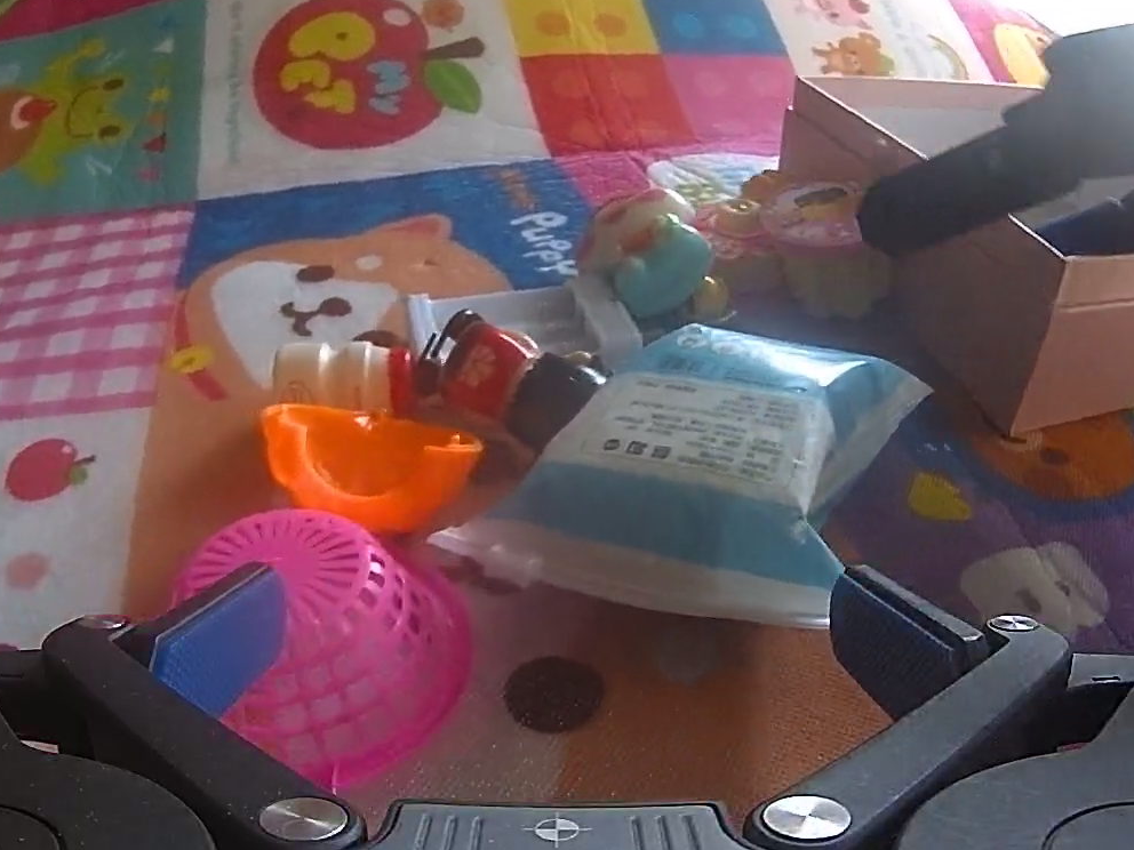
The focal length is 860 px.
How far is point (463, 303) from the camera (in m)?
0.33
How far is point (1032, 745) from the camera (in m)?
0.08
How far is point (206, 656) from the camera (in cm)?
10.7
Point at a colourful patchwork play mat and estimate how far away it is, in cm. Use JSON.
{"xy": [368, 65], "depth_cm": 49.1}
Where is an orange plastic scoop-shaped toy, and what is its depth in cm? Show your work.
Position in the image: (368, 467)
Edge pixels: (266, 444), (460, 492)
Size in pixels = sqrt((460 - 266)^2 + (492 - 444)^2) = 200 px
True size: about 5.5 cm
Depth = focal length * true size / size in pixels = 860 * 5.5 / 200 = 23.6 cm
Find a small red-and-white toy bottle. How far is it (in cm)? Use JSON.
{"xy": [368, 369], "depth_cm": 24.7}
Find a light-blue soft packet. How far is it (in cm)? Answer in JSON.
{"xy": [700, 478], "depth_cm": 18.4}
